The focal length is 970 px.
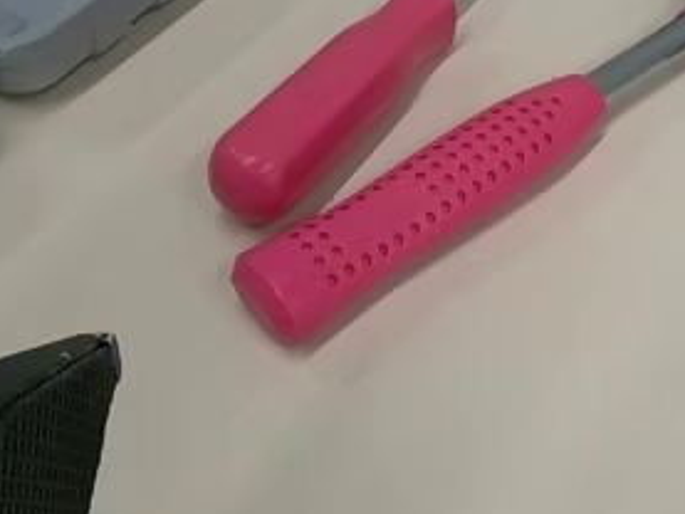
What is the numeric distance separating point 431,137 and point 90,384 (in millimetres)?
157

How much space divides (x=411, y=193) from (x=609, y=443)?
0.219 feet

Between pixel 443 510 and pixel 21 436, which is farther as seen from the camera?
pixel 443 510

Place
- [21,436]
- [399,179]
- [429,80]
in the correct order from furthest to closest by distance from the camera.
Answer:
1. [429,80]
2. [399,179]
3. [21,436]

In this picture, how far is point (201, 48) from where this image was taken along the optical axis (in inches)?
10.39

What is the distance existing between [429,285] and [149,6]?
118mm

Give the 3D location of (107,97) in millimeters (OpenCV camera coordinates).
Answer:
(-61, -41, 254)

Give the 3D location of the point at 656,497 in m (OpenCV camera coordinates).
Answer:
(0.058, 0.045, 0.177)

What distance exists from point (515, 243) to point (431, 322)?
28 millimetres

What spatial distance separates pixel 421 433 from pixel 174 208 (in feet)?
0.269

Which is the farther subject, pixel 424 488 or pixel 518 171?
pixel 518 171

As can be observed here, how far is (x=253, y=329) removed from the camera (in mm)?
207

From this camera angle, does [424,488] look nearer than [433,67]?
Yes

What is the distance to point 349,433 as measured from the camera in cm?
19.0

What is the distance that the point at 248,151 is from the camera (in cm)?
21.7

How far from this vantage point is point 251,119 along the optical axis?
0.730 ft

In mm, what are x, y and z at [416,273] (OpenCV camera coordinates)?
(16, 4, 213)

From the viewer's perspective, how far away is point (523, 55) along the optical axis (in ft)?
0.839

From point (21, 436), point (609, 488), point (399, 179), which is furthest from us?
point (399, 179)

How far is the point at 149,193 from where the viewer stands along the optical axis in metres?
0.232

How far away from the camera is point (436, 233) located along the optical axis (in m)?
0.210

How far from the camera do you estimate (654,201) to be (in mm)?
220

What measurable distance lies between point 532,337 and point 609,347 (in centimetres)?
1.6
